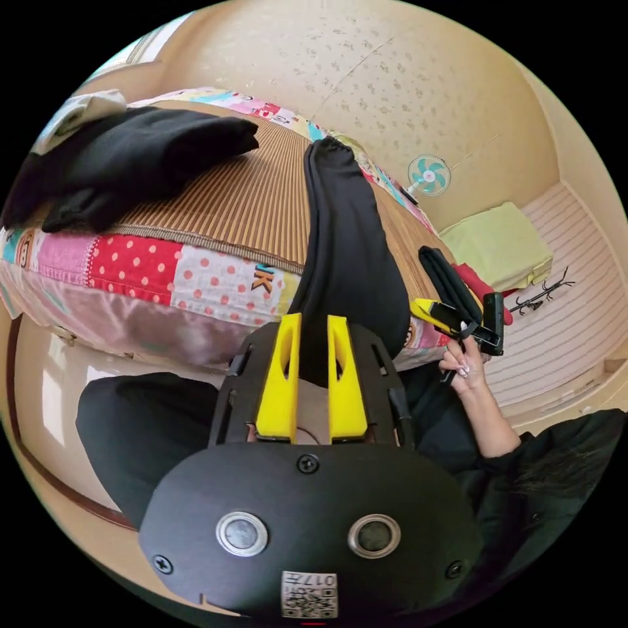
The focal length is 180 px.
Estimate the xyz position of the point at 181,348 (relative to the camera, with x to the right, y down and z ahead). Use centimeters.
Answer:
(-19.3, 4.1, 21.9)

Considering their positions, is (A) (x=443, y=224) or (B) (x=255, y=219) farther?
(A) (x=443, y=224)

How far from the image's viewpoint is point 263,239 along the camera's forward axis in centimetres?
21.9

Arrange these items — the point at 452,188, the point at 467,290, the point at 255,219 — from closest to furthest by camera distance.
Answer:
1. the point at 255,219
2. the point at 467,290
3. the point at 452,188

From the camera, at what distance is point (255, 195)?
0.819 feet

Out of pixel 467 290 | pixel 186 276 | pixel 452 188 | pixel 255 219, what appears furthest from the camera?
pixel 452 188

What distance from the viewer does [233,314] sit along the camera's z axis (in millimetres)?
200

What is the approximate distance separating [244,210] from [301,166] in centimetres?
34.3

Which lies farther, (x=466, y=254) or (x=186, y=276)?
(x=466, y=254)

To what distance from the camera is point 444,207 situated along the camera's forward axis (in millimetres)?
1496

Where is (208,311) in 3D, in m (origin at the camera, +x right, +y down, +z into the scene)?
(-0.121, -0.011, 0.186)

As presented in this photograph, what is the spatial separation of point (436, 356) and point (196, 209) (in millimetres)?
709

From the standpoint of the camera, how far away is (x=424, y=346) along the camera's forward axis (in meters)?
0.440

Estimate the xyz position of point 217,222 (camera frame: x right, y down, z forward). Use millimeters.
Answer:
(-122, -120, 189)

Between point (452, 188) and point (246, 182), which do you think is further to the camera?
point (452, 188)

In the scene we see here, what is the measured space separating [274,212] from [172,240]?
0.522 feet

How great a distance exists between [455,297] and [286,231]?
61.8 centimetres

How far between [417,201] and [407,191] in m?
0.117

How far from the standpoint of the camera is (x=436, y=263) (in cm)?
57.1

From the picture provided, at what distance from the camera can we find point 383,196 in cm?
75.8

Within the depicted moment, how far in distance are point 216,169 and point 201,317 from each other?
27.5cm

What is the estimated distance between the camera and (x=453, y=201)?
1.420m

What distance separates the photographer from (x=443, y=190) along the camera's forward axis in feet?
3.603
